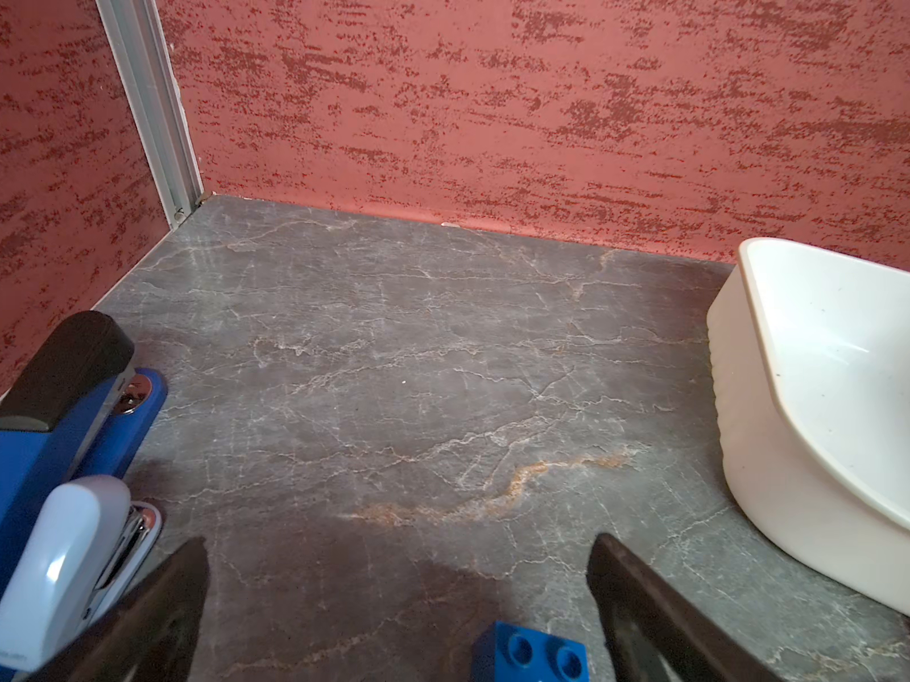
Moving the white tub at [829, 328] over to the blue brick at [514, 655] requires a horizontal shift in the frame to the left.
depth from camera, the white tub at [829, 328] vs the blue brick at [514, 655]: farther
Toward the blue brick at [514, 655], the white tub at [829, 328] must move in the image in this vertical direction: down.
